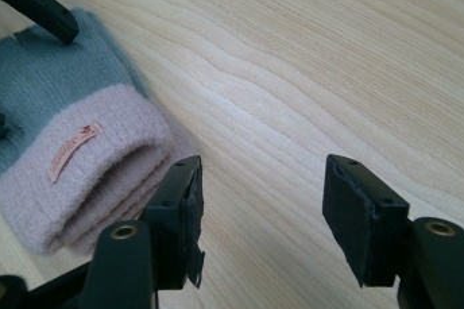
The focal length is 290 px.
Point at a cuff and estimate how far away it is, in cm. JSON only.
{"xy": [82, 178], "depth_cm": 12.1}
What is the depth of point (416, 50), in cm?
18.9
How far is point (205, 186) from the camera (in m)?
0.16
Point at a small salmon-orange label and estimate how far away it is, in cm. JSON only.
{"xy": [66, 153], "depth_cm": 12.9}
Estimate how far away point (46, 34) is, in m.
0.20
